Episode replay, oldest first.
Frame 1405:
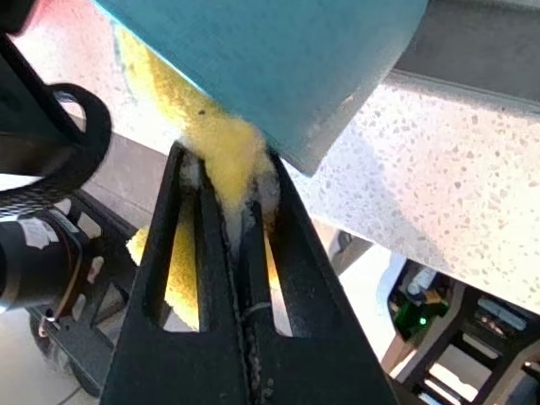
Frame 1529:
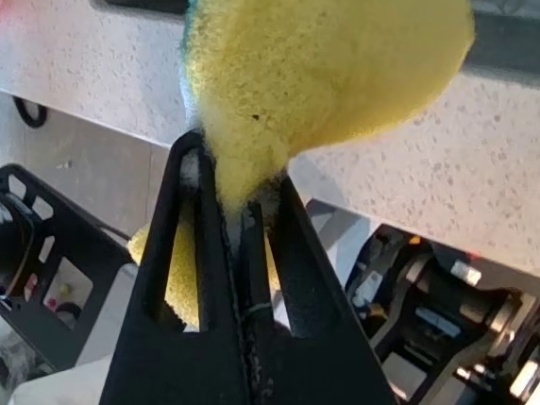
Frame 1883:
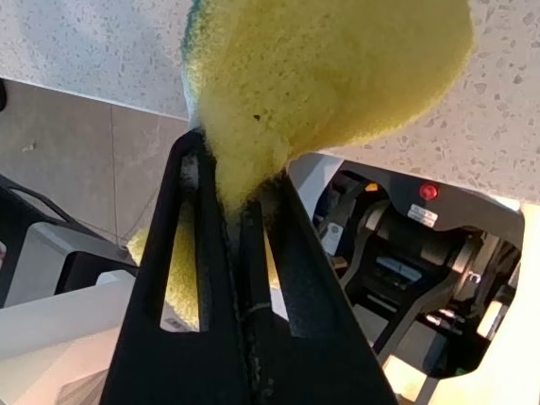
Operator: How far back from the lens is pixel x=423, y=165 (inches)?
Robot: 11.9 inches
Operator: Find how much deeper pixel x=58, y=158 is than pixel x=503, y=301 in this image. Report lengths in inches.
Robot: 30.6 inches
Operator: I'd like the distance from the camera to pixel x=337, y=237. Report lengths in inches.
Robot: 44.0 inches
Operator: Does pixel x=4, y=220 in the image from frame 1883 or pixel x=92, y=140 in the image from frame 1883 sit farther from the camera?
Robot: pixel x=92, y=140 in the image from frame 1883
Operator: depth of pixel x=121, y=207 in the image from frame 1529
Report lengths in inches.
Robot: 72.2 inches
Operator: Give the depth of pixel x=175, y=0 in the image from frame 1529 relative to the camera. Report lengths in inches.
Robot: 20.6 inches
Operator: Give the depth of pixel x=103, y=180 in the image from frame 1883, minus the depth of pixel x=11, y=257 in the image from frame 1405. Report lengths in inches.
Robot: 47.9 inches
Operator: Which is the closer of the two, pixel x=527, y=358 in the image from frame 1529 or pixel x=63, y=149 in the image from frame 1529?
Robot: pixel x=527, y=358 in the image from frame 1529
